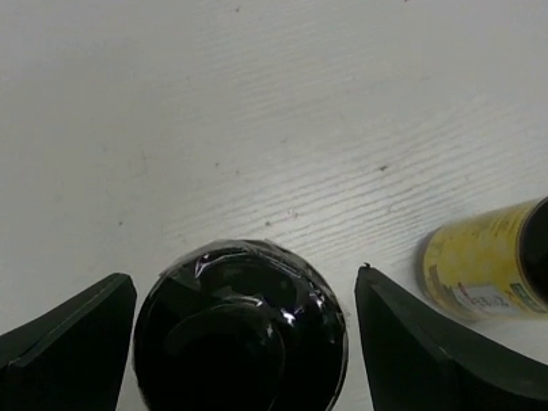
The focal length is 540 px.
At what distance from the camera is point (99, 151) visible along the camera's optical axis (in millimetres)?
260

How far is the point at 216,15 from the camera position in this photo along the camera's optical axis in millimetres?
271

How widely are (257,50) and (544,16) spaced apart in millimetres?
146

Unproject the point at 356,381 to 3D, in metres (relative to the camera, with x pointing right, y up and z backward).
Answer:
(0.037, -0.080, -0.241)

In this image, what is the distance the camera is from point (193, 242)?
0.827 ft

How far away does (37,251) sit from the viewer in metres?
0.251

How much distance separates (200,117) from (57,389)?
0.186 metres

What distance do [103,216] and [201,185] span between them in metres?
0.049

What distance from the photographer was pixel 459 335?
0.094 metres

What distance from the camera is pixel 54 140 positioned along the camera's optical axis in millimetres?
261

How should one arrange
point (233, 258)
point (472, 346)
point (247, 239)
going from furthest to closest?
point (247, 239) > point (233, 258) > point (472, 346)

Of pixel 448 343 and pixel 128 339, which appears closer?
pixel 448 343

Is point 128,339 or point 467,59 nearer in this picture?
point 128,339

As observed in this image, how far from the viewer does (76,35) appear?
27.0 centimetres

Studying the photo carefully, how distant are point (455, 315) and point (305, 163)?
96 mm

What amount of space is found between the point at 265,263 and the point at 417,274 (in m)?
0.139

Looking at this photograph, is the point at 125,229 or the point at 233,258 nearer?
the point at 233,258

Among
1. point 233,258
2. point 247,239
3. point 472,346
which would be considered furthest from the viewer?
point 247,239

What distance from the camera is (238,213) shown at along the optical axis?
0.254 meters

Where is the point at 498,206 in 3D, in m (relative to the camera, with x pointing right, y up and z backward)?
(0.106, -0.001, -0.254)

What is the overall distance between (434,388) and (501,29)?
238mm

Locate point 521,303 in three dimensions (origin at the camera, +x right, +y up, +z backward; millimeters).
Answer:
(73, -29, -159)

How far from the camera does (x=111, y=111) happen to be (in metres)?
0.263
